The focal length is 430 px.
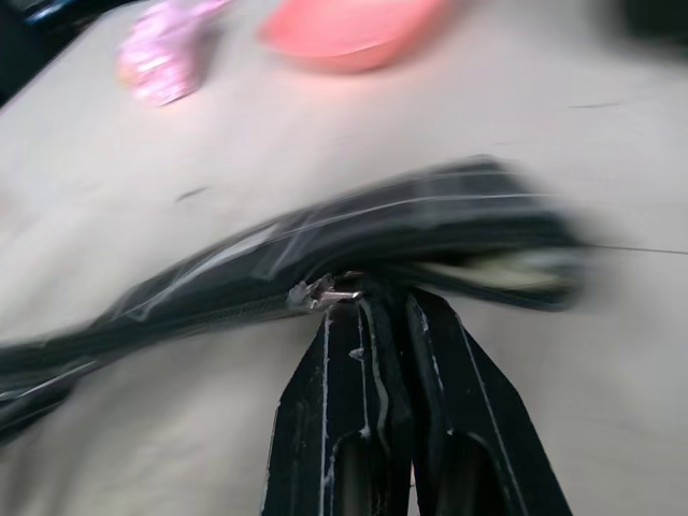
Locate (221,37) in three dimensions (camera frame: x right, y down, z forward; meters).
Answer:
(-0.121, -0.230, 0.437)

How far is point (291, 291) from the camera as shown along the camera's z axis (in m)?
0.102

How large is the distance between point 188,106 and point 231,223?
17.6 centimetres

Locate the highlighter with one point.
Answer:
(501, 275)

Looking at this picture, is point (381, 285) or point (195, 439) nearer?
point (381, 285)

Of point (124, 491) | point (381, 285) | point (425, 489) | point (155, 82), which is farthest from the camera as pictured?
point (155, 82)

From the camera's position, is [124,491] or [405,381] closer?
[405,381]

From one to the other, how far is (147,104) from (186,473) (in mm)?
354

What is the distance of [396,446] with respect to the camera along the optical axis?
0.060m

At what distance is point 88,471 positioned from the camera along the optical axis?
193 millimetres

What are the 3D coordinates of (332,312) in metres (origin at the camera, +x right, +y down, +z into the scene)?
(-0.001, 0.010, 0.080)

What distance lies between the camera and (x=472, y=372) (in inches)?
2.59

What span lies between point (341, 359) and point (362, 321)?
0.011m

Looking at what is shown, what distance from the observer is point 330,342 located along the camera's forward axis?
71mm

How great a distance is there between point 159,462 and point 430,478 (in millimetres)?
165

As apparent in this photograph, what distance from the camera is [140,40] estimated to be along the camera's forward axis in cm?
38.2

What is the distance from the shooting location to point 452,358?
6.8cm

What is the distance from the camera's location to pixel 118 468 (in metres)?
0.190
